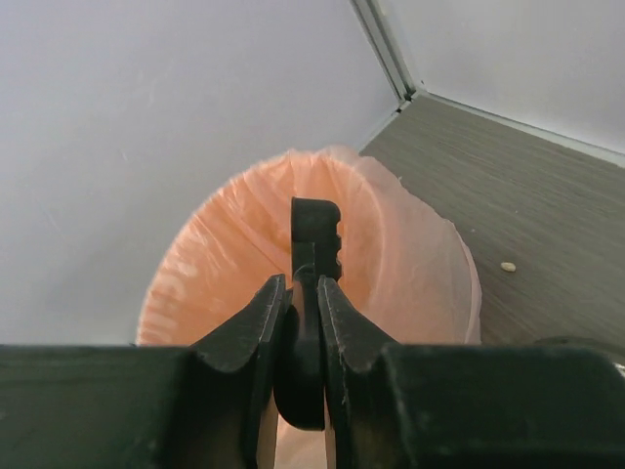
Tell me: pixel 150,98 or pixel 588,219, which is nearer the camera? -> Pixel 588,219.
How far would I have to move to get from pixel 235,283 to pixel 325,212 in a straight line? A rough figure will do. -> About 21cm.
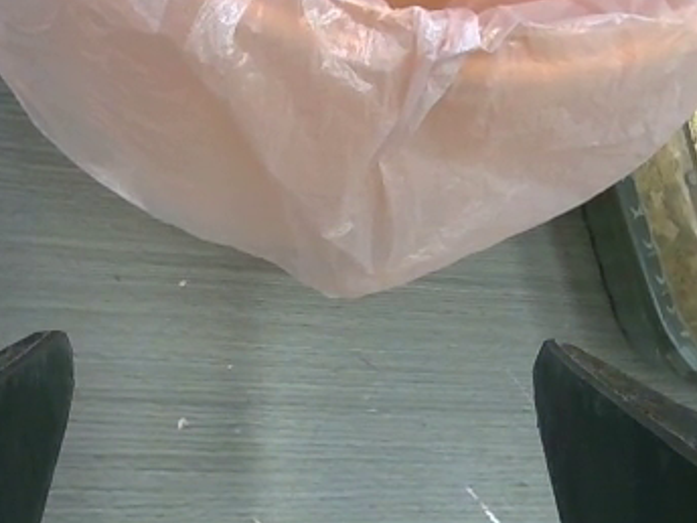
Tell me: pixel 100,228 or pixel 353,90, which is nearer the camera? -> Pixel 353,90.
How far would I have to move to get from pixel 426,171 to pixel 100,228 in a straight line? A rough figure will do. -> About 23cm.
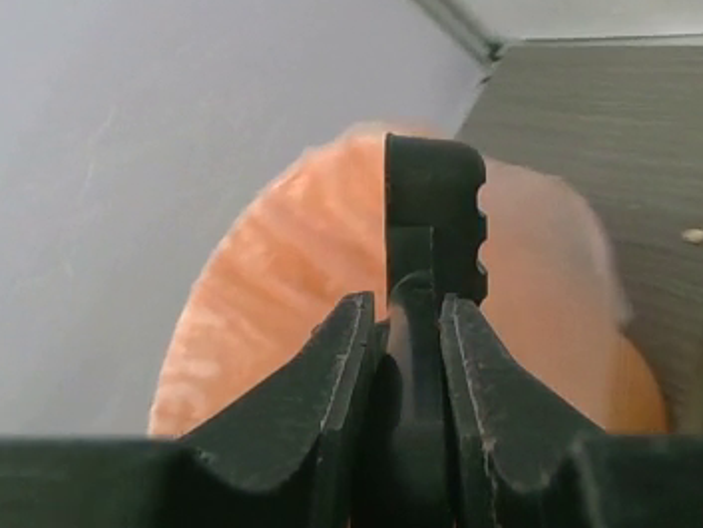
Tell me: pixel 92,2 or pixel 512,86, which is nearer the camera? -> Pixel 92,2.
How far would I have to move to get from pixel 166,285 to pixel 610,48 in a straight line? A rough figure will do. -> About 49cm.
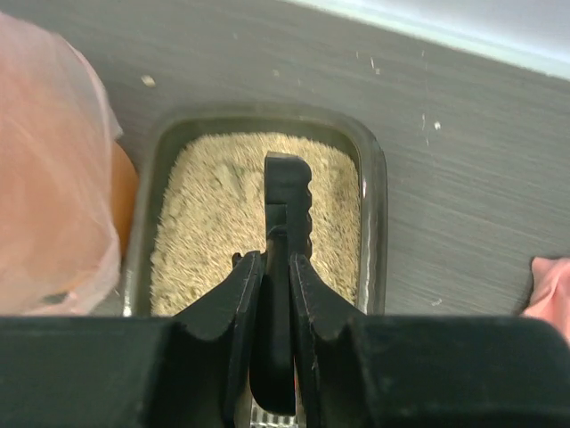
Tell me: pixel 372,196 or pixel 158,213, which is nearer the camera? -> Pixel 372,196.
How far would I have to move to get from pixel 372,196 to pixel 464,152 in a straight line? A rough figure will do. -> About 17cm.
